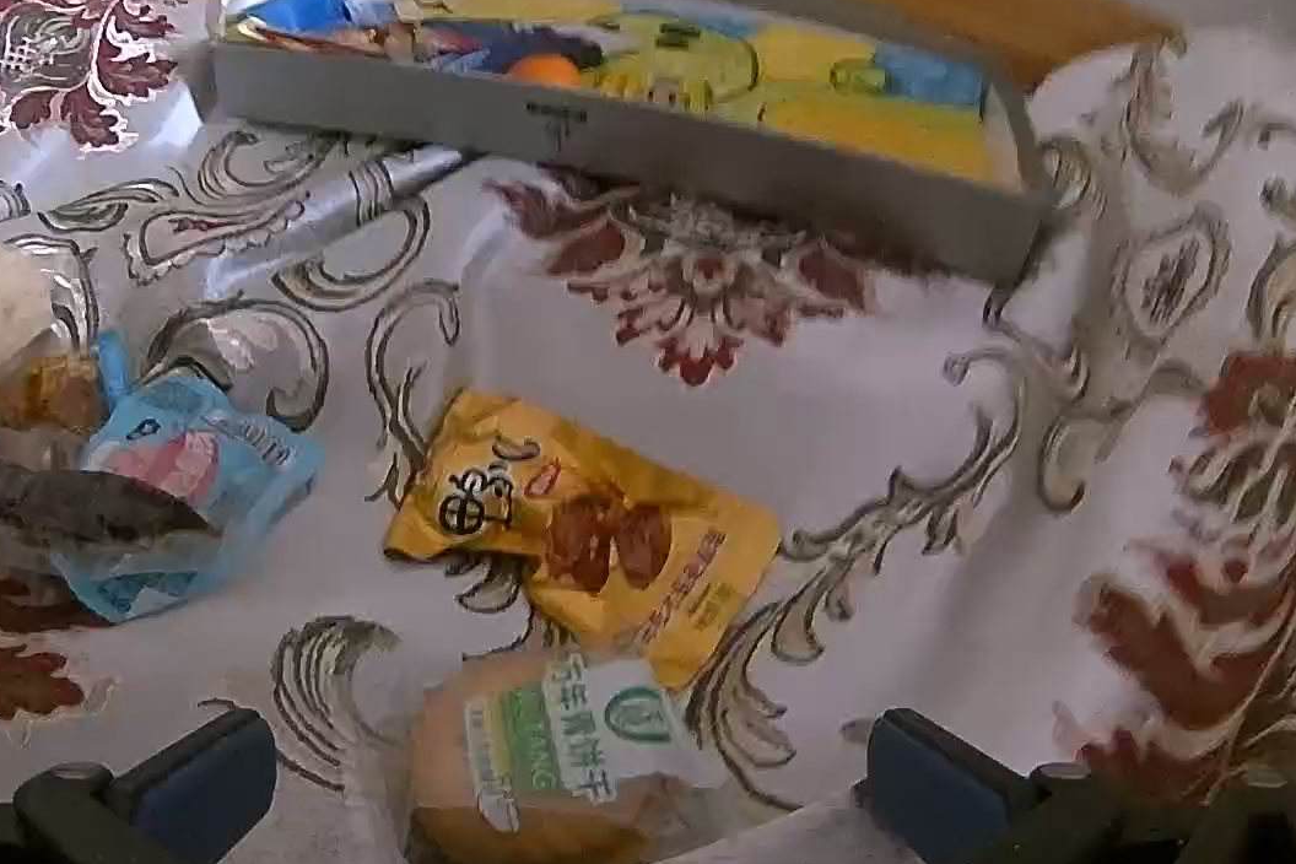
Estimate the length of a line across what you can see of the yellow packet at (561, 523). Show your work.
Physical size ≈ 9.6 cm
Edge pixels: (428, 459), (738, 609)
Size in pixels = sqrt((738 - 428)^2 + (609 - 459)^2) = 344 px
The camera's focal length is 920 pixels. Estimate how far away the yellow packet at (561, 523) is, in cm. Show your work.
Distance = focal length * physical size / size in pixels = 920 * 9.6 / 344 = 25.7 cm
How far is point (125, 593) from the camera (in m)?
0.208
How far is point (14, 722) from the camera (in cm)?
16.9
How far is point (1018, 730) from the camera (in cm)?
15.5
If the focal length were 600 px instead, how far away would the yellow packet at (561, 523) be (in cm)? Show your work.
Distance = focal length * physical size / size in pixels = 600 * 9.6 / 344 = 16.7 cm
